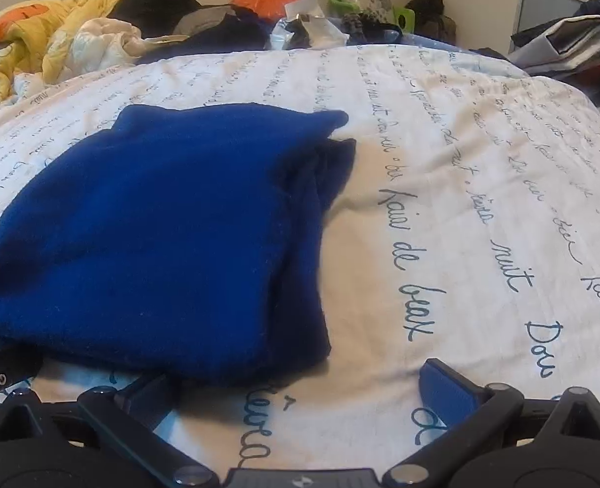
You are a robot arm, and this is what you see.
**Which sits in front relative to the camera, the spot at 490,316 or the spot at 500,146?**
The spot at 490,316

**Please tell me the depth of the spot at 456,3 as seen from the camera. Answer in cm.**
Roughly 217.9 cm

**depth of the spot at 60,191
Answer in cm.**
Roughly 20.4 cm

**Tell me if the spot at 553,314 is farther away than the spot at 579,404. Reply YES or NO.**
YES

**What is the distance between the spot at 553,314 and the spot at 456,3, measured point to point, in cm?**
Roughly 294.5 cm

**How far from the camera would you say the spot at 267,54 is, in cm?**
Roughly 65.5 cm

